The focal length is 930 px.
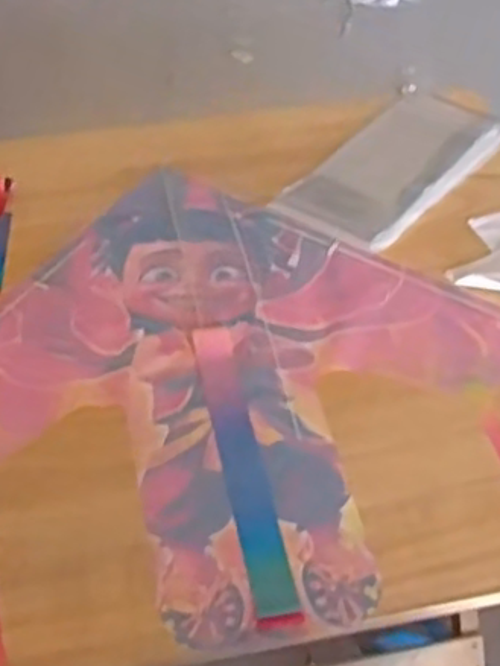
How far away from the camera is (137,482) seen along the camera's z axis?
2.828 ft

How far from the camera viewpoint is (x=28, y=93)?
7.348 feet

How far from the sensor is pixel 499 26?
2.44 m

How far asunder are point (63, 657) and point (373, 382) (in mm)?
415

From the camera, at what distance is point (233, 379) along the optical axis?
37.59 inches

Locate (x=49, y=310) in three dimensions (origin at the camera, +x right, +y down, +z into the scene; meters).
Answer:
(-0.221, -0.024, 1.015)

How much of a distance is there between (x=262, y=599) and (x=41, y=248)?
50.6cm

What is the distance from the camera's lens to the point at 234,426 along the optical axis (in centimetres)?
91.2

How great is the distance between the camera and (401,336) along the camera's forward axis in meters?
1.00

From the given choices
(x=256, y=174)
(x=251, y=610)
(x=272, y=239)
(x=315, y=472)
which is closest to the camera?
(x=251, y=610)

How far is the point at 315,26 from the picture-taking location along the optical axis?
2.40 m

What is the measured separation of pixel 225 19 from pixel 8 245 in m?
1.50

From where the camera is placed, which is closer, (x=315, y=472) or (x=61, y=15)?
(x=315, y=472)

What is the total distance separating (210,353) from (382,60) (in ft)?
5.10

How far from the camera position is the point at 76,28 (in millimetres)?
2407

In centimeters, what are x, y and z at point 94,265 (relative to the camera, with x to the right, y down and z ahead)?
(-17.7, -7.7, 105.9)

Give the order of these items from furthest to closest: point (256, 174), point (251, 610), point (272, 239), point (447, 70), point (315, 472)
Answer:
point (447, 70)
point (256, 174)
point (272, 239)
point (315, 472)
point (251, 610)

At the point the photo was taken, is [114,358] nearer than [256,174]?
Yes

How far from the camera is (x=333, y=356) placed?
3.236 feet

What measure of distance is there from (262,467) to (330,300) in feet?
0.80

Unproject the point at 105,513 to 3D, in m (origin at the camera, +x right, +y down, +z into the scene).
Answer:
(-0.132, 0.165, 0.840)

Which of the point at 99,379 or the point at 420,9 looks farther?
the point at 420,9

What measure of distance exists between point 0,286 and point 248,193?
33.0 centimetres
